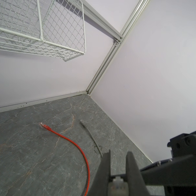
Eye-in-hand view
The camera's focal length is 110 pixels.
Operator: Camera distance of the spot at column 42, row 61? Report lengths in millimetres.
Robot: Close to 432 mm.
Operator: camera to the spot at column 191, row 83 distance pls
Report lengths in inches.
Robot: Somewhere near 20.2 in.
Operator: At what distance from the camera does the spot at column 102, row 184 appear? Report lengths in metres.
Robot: 0.063 m.
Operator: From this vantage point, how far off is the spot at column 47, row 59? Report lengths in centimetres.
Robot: That's 43.8 cm.
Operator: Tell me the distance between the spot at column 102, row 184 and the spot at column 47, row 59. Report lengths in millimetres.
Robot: About 454 mm, straight-line.
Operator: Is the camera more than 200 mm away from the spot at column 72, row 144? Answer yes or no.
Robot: yes
